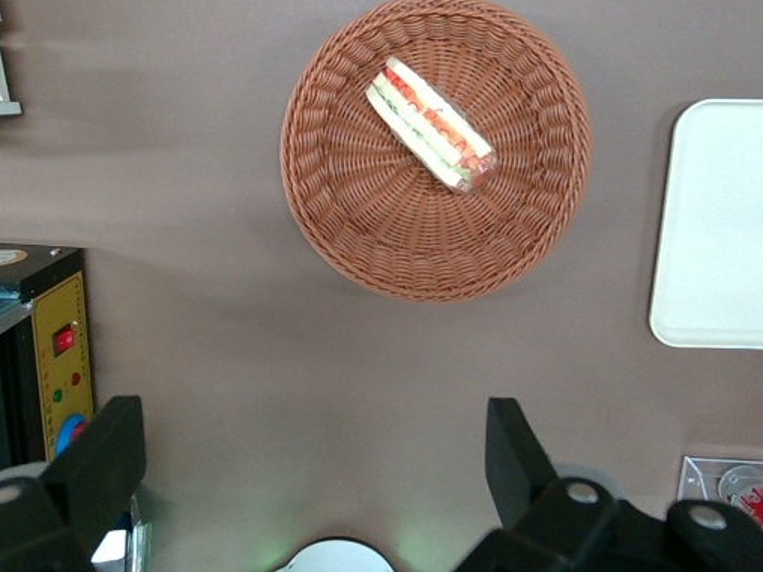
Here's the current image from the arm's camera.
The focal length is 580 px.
To touch the sandwich seen at (430, 125), the robot must shift its gripper 73 millimeters to the right, 76 millimeters up and 360 millimeters forward.
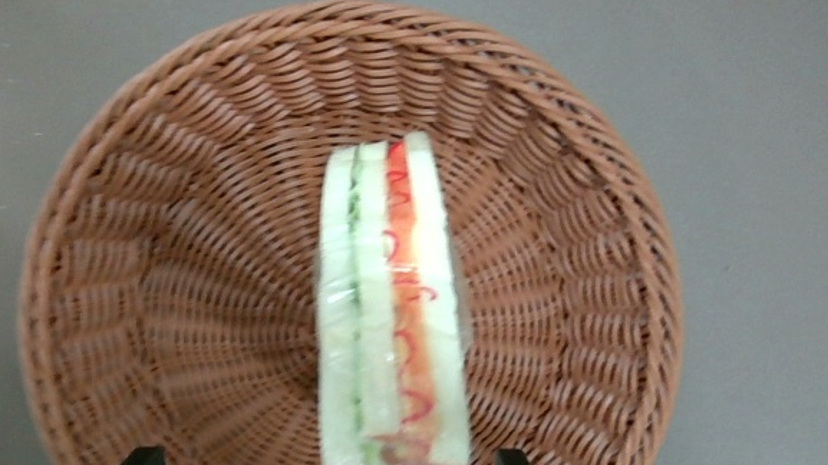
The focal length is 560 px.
To touch the sandwich seen at (389, 322), the robot must shift its gripper 17 millimeters to the right, 32 millimeters up and 34 millimeters forward.
